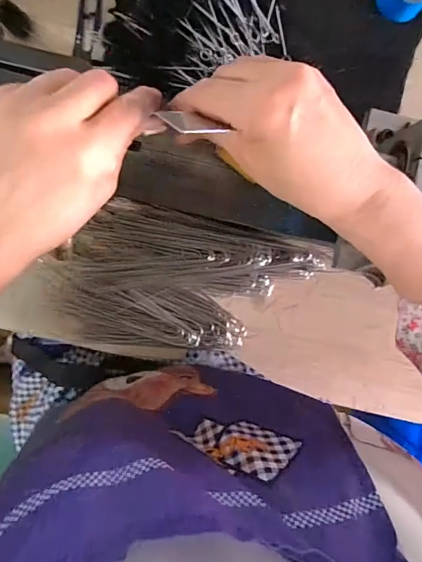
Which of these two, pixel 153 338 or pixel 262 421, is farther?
pixel 153 338

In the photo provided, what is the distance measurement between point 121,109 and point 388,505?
9.72 inches

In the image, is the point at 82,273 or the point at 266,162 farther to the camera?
the point at 82,273

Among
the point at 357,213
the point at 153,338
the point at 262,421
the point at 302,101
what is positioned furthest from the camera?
the point at 153,338

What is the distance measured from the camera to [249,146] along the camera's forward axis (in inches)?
9.13

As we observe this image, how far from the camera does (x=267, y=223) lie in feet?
1.40

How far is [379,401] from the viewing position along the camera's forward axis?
46.4 centimetres

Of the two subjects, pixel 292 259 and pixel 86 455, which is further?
pixel 292 259

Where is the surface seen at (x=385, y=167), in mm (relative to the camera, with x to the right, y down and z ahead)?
(99, -65, 235)

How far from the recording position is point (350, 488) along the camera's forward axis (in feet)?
0.76

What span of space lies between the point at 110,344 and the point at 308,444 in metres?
0.23

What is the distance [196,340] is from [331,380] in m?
0.15

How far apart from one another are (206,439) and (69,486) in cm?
9.9

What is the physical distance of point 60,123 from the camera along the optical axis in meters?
0.19

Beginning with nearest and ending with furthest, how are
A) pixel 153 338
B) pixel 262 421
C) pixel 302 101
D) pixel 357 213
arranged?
pixel 302 101, pixel 357 213, pixel 262 421, pixel 153 338

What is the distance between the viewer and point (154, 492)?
19.8 cm

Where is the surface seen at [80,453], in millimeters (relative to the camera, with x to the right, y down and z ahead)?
(-69, 91, 228)

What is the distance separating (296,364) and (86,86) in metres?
0.35

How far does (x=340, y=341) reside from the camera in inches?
17.90

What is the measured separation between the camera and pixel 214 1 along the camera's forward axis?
1.217 ft

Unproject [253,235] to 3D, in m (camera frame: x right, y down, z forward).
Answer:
(0.043, -0.047, 0.429)

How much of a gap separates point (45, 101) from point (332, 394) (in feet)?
1.31

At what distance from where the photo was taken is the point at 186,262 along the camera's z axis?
0.42 m
